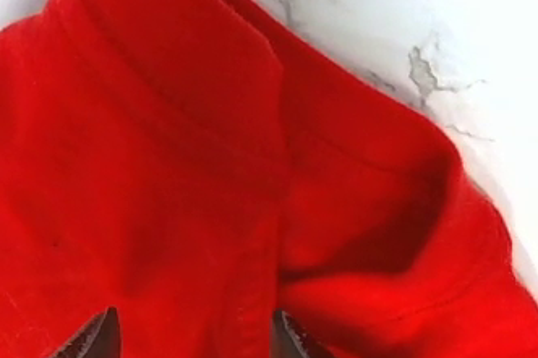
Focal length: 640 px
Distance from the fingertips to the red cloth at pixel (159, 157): 41 mm.
